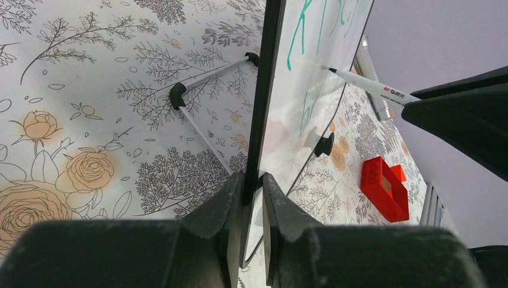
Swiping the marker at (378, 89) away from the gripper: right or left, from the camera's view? Right
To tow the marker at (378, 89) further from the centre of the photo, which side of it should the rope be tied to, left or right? Right
